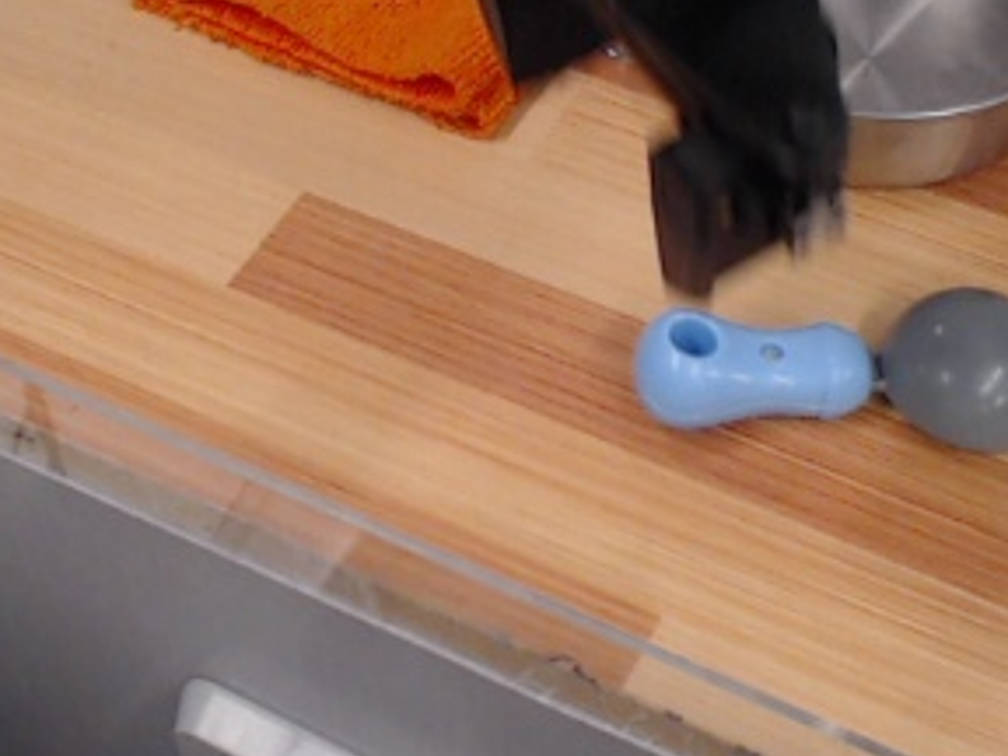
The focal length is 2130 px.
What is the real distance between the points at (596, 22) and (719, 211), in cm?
7.6
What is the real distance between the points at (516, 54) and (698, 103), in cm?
6.1
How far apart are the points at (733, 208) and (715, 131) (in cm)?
1.2
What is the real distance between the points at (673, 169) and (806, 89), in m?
0.03
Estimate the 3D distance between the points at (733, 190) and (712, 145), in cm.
0.8
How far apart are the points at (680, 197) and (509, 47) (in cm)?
7.0
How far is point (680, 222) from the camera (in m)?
0.34
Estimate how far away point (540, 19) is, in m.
0.38
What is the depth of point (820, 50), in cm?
31.3
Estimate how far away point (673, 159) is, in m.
0.32
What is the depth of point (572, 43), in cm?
39.2
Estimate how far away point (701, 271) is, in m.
0.34
